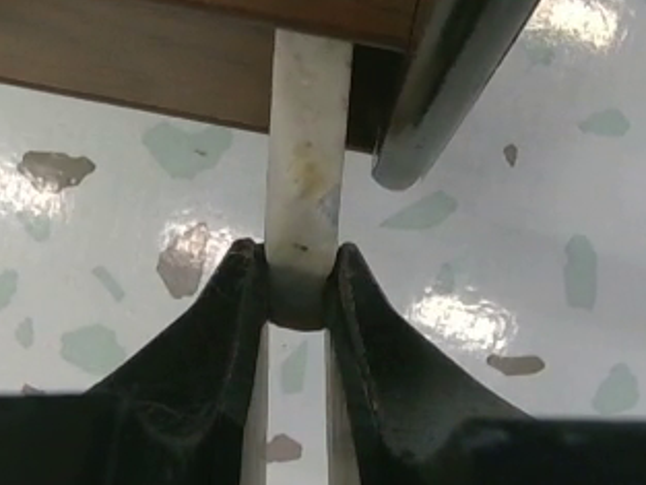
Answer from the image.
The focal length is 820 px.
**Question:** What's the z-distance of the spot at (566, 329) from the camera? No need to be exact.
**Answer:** about 21 cm

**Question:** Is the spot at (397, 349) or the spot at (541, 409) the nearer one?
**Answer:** the spot at (397, 349)

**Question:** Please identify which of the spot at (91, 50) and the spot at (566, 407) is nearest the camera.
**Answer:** the spot at (91, 50)

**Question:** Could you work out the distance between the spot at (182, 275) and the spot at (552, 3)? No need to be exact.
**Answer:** about 11 cm

